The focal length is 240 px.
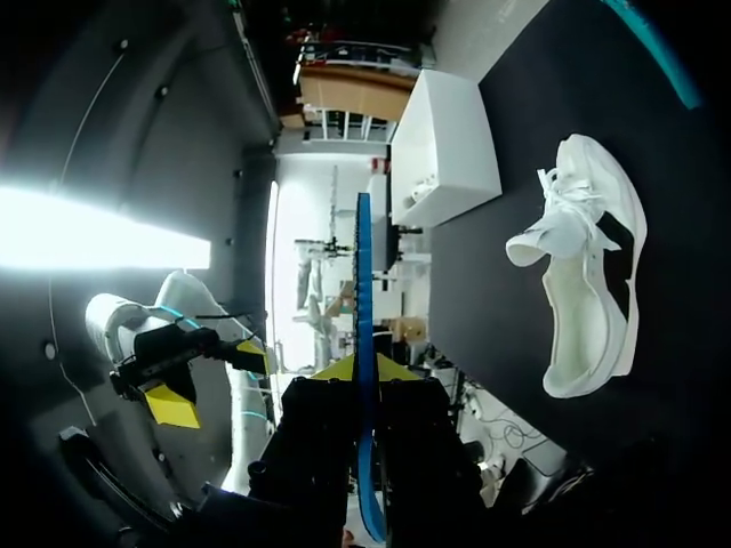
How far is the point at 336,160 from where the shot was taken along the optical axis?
474.8 centimetres

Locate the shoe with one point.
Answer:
(588, 274)

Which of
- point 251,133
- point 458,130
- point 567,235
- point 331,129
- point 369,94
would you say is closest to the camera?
point 567,235

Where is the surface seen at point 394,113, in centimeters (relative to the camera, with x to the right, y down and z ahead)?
(41.0, -234.6, 309.2)

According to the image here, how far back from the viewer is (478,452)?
129.9cm

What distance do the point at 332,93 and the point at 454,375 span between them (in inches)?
145.43

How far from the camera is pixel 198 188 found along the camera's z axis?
286.5cm

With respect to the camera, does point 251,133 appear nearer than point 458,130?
No

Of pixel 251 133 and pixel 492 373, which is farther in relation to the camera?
pixel 251 133

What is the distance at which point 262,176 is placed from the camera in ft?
14.645

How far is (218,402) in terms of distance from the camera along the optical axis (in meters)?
3.124

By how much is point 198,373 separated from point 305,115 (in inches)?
189.83

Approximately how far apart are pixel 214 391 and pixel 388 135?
5.898 m

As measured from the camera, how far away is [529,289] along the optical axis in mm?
336

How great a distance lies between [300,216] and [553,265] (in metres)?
4.801

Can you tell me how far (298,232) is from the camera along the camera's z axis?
4.609 m

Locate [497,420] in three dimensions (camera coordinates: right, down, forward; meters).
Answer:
(0.901, 1.049, 1.254)

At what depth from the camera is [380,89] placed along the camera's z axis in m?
2.576

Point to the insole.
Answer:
[363,285]
